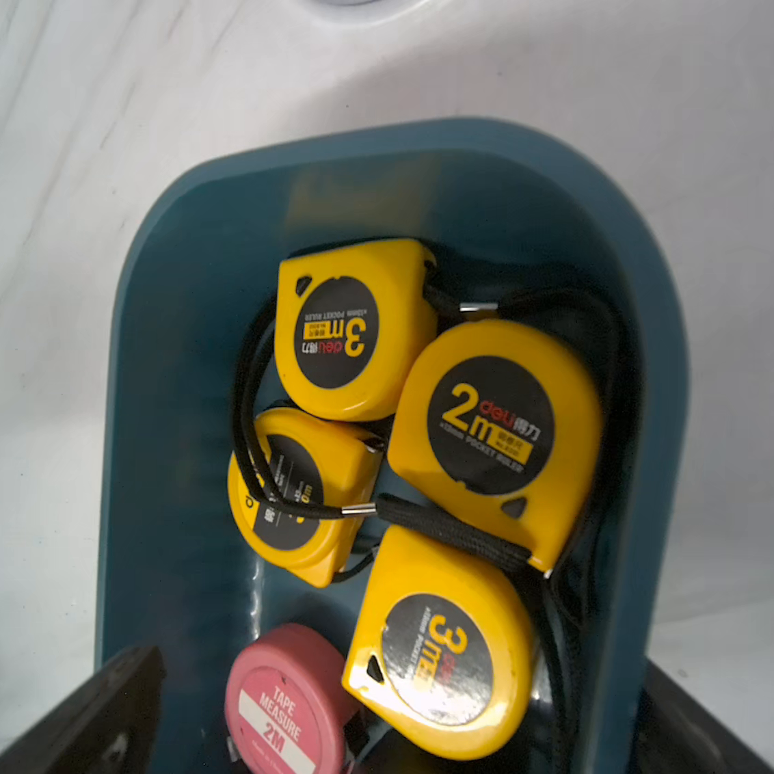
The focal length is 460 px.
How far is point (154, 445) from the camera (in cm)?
17.1
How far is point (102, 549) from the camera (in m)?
0.164
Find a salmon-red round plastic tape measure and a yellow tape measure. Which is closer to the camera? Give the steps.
Salmon-red round plastic tape measure: at (290, 708), depth ≈ 15.9 cm
Yellow tape measure: at (441, 651), depth ≈ 12.0 cm
Comparison: 12.0 < 15.9
Answer: yellow tape measure
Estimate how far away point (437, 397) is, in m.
0.123
